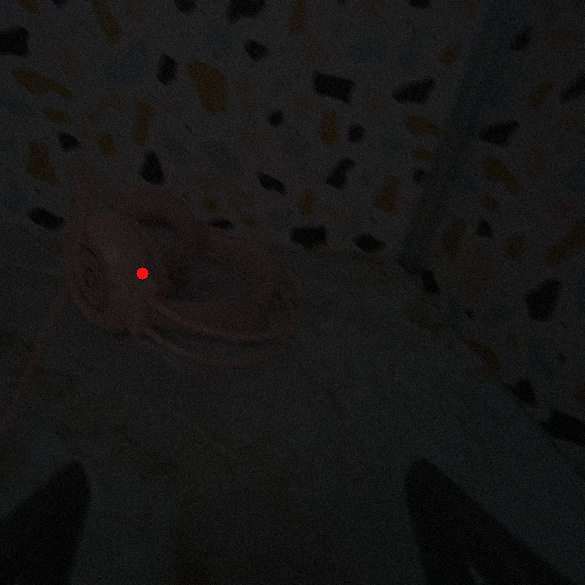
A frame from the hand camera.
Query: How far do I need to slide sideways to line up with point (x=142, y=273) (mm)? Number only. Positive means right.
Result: -80
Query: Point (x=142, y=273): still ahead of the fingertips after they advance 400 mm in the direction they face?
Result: no
